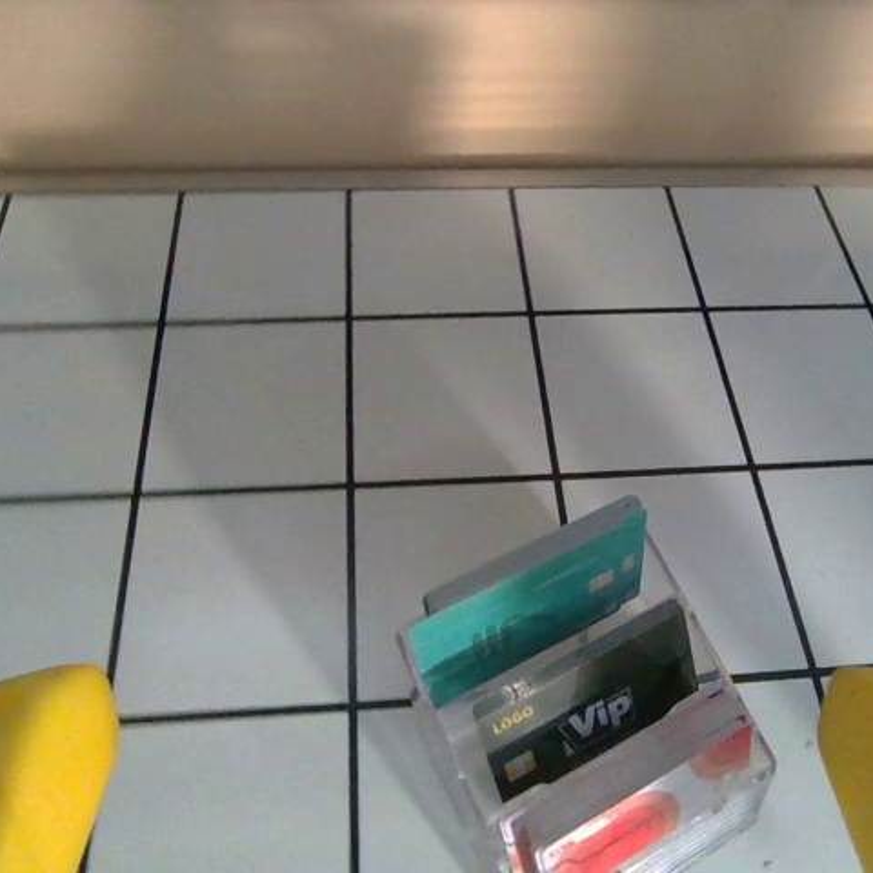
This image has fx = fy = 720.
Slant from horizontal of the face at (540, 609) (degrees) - 65°
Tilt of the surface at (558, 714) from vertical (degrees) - 46°
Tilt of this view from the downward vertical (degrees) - 29°
